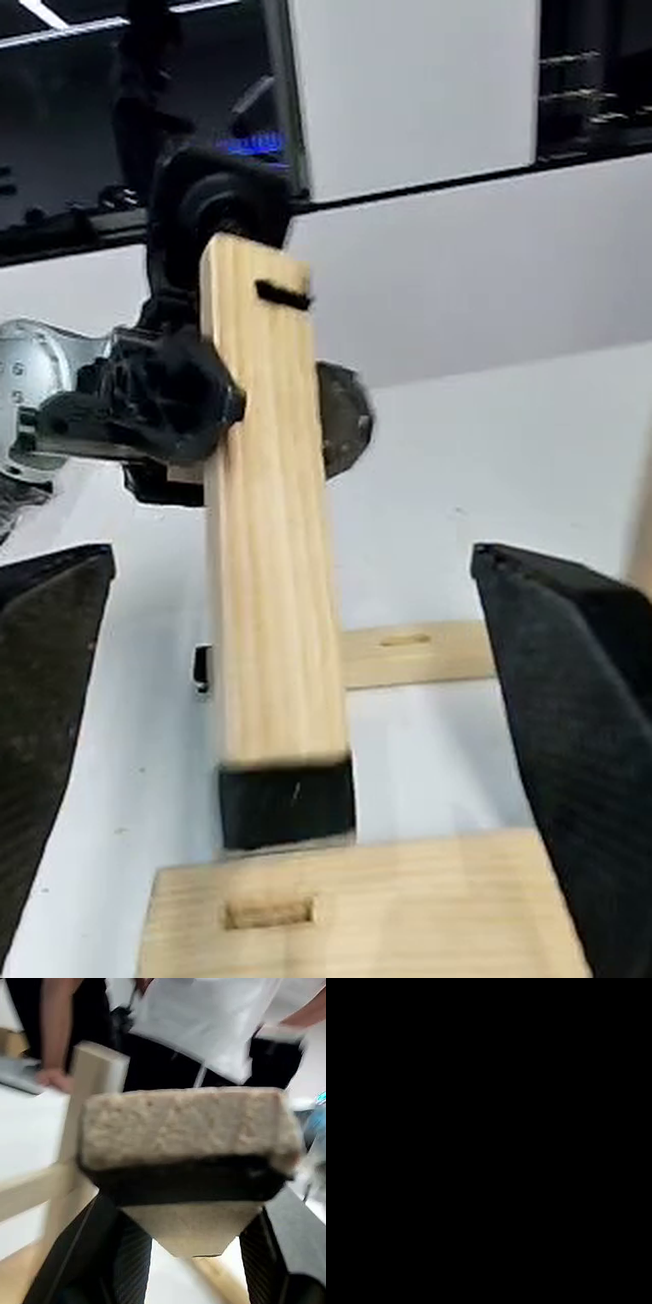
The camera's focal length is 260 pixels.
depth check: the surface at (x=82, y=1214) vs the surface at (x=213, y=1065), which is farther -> surface at (x=213, y=1065)
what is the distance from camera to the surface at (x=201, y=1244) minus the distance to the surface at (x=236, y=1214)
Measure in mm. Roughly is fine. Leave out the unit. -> 37
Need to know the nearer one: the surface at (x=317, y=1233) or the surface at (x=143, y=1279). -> surface at (x=317, y=1233)
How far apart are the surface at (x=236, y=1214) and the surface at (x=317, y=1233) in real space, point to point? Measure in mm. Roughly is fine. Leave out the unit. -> 19
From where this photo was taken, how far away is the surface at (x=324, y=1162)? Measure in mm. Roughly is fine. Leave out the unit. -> 322
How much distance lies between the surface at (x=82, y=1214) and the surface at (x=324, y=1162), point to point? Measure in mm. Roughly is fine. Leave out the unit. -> 343
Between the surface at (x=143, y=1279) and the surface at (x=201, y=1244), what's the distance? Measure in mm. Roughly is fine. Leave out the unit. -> 26
